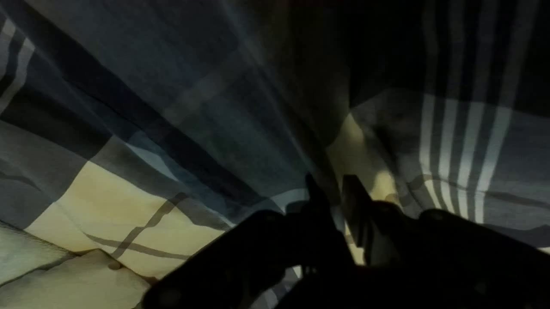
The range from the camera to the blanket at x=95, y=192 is 26.0 cm.
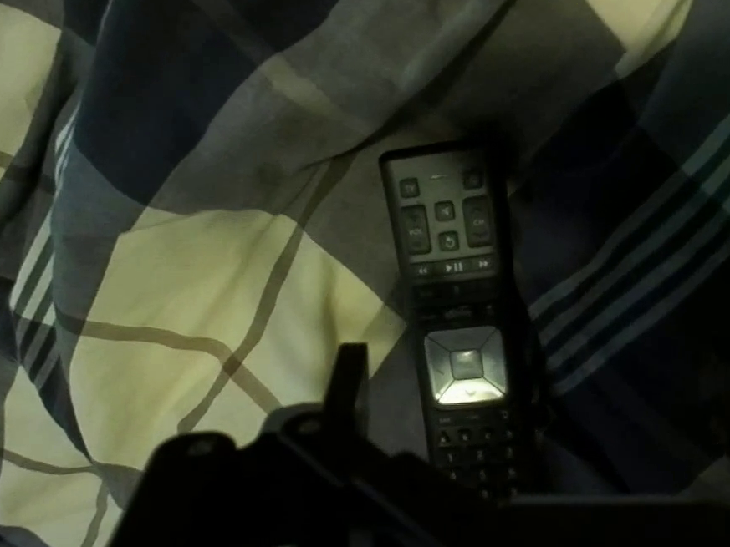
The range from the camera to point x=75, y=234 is 26.3 cm.
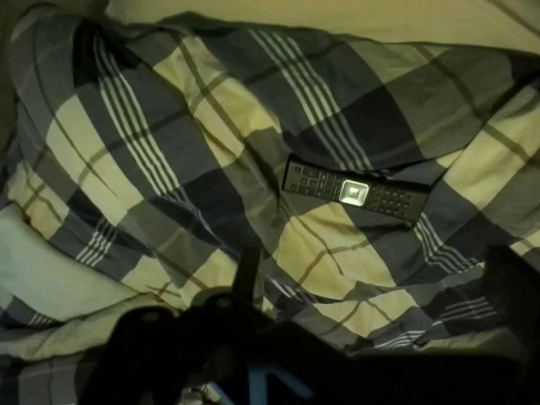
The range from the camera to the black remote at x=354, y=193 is 53.0 cm.
